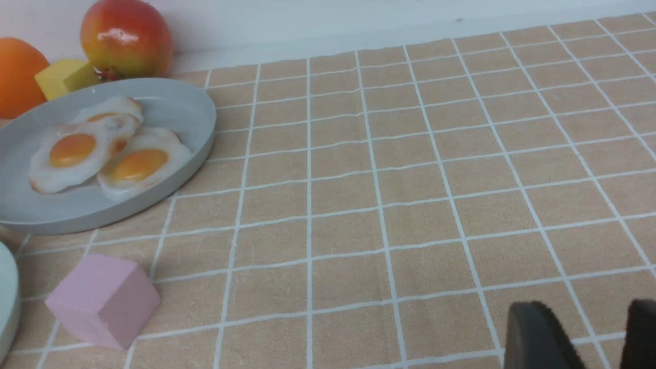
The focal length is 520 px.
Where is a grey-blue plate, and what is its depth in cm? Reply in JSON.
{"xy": [177, 108], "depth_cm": 45.1}
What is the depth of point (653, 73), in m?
0.438
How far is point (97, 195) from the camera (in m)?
0.376
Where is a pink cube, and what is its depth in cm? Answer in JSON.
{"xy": [102, 301], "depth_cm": 26.3}
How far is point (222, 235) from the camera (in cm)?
33.9
